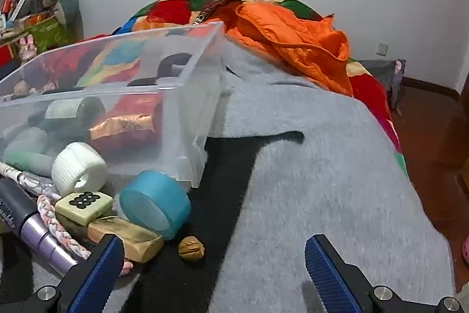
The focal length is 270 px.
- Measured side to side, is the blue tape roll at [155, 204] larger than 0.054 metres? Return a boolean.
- False
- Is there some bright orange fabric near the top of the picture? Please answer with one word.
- Yes
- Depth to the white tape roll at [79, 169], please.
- From the lens, the white tape roll at [79, 169] is about 0.156 metres away.
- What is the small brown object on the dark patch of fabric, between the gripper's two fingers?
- It is a walnut in its shell.
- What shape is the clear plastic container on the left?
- It is a rectangular box.
